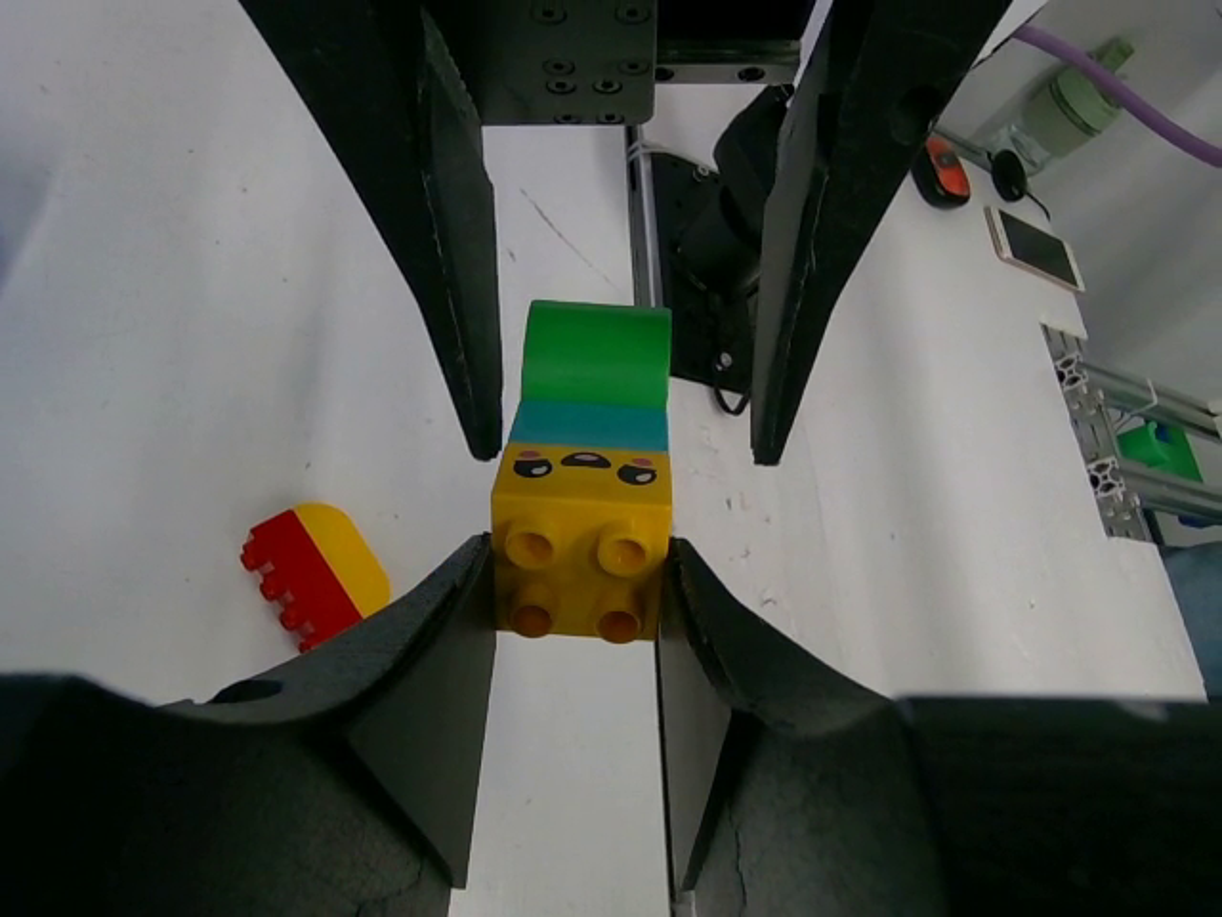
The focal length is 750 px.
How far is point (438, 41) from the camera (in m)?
0.120
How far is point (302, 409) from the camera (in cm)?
37.7
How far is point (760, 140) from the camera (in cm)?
43.6
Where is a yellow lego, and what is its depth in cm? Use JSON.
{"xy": [579, 514], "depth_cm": 12.8}
